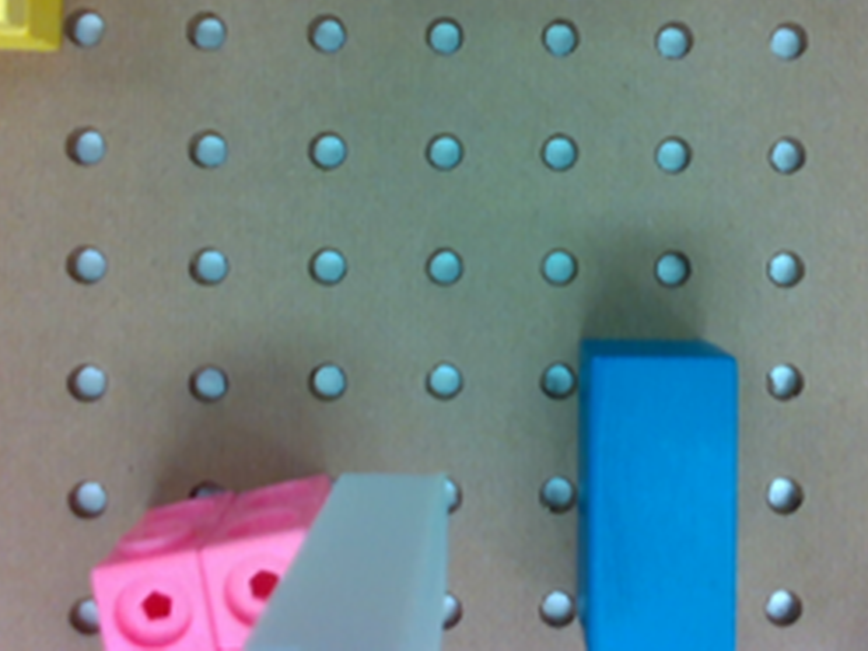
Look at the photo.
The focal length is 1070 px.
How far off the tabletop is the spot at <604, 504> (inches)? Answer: 1.1 in
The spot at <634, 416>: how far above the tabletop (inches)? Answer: 1.2 in
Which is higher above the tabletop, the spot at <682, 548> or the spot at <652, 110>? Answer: The spot at <682, 548>
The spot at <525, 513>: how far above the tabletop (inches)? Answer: 0.0 in
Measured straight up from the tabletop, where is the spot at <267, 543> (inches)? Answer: 1.5 in
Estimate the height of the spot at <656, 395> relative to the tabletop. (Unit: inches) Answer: 1.2 in
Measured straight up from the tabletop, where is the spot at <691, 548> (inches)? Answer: 1.1 in
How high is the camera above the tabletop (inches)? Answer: 9.1 in
